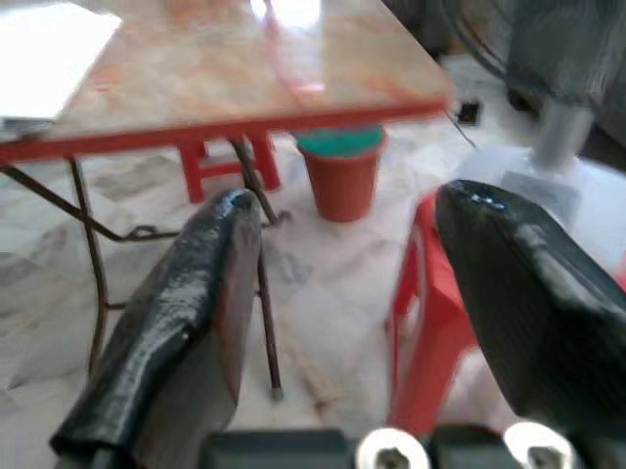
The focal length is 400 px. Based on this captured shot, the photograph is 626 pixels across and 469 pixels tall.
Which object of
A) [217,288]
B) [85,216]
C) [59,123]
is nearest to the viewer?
[217,288]

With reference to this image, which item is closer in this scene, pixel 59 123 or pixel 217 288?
pixel 217 288

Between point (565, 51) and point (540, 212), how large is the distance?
0.409 m

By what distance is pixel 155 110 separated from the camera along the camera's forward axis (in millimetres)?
347

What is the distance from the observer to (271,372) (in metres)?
0.892

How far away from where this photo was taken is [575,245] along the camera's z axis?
0.063m

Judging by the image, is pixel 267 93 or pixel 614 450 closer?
pixel 614 450

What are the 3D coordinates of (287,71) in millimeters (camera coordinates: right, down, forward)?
(-20, -154, 391)

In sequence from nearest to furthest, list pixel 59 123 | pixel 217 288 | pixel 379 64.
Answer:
pixel 217 288 < pixel 59 123 < pixel 379 64

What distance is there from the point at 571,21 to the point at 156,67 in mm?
405

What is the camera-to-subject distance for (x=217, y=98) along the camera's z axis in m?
0.356

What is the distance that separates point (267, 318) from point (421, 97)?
0.663 metres

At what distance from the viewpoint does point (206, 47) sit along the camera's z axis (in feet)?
1.459

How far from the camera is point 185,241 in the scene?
7.0cm

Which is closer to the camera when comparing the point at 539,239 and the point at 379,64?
the point at 539,239

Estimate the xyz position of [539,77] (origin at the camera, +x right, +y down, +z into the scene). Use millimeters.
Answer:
(238, -154, 402)

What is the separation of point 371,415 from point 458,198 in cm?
85.0

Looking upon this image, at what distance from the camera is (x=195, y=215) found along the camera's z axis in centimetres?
8.5

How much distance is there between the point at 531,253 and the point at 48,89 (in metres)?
0.401

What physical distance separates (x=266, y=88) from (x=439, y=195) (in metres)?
0.300

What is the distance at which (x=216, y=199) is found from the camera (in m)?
0.093

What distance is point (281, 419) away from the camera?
0.840m

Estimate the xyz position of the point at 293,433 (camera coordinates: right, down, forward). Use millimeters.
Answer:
(-2, 31, 59)
